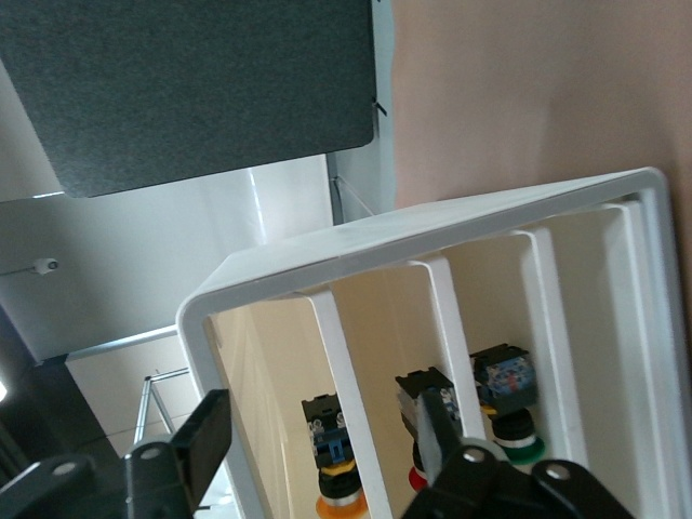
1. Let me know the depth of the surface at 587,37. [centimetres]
Seen from the camera, the surface at 587,37 lies at a depth of 29.1 centimetres.
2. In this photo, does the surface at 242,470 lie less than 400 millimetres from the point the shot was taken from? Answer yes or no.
Yes
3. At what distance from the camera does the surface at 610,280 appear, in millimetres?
The camera sees the surface at 610,280 at a depth of 282 millimetres.
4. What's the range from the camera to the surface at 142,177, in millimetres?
The camera is separated from the surface at 142,177 by 2518 millimetres.
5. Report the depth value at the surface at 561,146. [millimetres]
The surface at 561,146 appears at a camera distance of 336 millimetres.
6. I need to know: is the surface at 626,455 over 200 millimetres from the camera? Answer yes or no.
Yes
